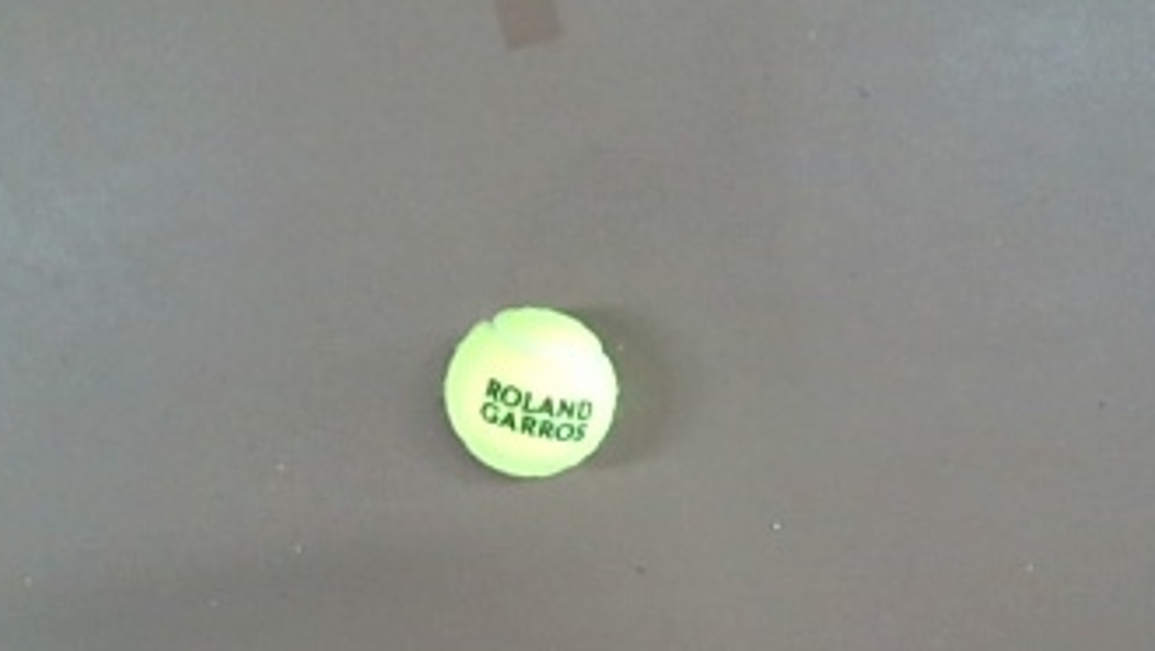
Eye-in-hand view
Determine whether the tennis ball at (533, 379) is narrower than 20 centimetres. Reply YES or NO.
YES

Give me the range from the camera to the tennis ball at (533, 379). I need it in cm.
52.0 centimetres from the camera.

